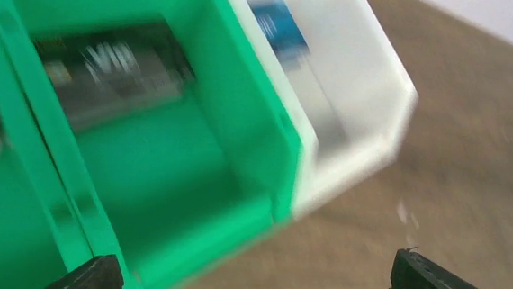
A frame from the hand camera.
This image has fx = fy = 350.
[request] Turning the picture 90 degrees anticlockwise into portrait, which half would hold the green plastic bin at (179, 189), the top or bottom?
[reply] bottom
[request] Does moving the white plastic bin at (359, 107) to the image centre require decreasing its x-coordinate?
[reply] yes
